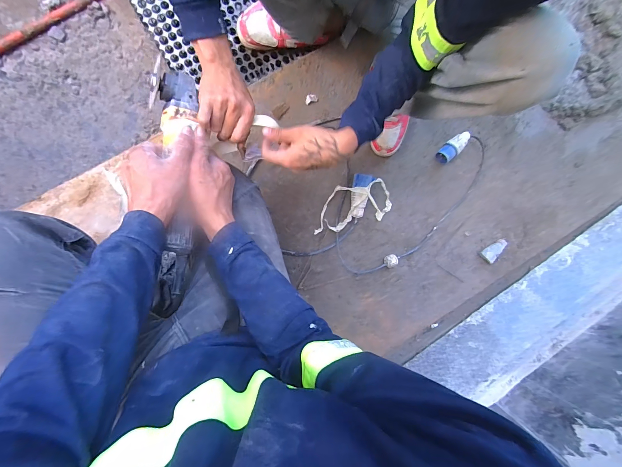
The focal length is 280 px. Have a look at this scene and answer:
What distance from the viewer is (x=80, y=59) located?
0.76 metres

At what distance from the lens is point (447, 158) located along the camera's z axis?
0.81 metres

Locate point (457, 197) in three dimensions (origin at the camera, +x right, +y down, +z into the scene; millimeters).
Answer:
(461, -113, 872)

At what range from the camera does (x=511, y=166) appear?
0.91m

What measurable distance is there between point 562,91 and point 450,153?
0.46m

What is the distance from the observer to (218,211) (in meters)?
0.40

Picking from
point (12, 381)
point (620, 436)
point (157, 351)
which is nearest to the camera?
point (12, 381)

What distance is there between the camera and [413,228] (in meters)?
0.86

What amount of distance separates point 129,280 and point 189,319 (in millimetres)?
137

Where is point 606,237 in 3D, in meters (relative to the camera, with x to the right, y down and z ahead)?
(0.987, 0.013, 0.927)

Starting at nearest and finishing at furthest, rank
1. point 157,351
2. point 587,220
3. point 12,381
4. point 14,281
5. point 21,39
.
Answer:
point 12,381 < point 14,281 < point 157,351 < point 21,39 < point 587,220

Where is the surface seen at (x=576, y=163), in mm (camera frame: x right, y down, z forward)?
(914, -241, 956)

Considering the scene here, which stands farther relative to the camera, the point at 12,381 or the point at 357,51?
the point at 357,51

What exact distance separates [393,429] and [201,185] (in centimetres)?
35.5

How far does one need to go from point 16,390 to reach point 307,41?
78.9 centimetres

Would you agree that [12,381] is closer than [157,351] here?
Yes

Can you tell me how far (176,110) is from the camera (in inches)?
15.80

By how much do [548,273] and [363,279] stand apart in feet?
2.01

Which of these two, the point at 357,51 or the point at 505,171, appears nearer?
the point at 357,51

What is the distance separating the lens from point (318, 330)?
352mm

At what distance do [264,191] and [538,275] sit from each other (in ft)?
3.03

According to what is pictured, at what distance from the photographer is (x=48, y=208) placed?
61.6cm

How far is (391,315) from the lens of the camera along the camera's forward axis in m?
0.86
